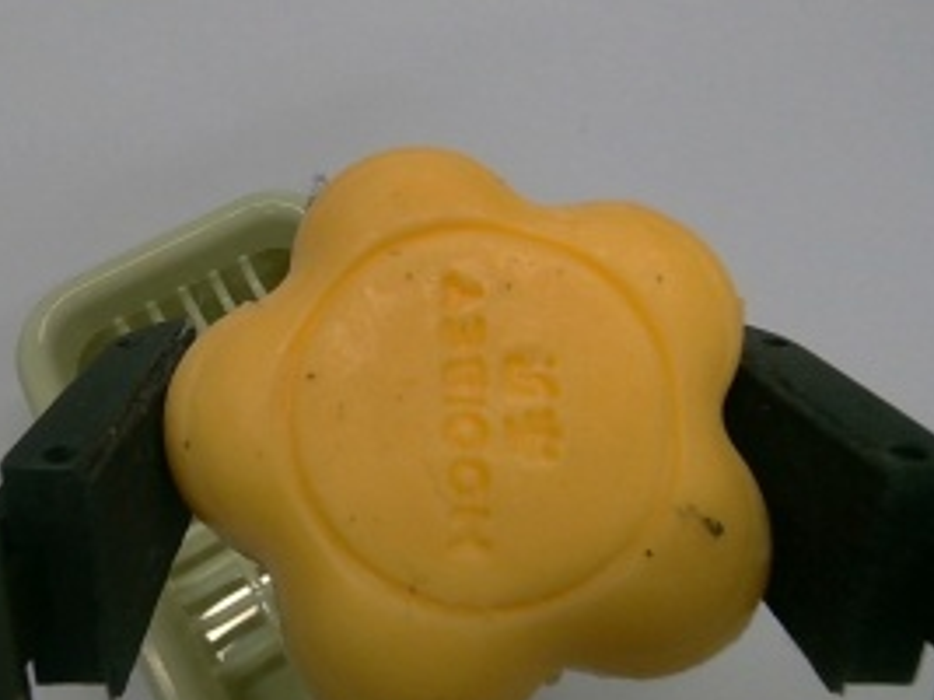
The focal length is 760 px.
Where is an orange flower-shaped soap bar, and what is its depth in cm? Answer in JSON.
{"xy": [449, 446], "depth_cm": 6.3}
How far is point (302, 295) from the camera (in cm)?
7.0
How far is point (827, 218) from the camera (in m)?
0.23
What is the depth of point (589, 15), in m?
0.27
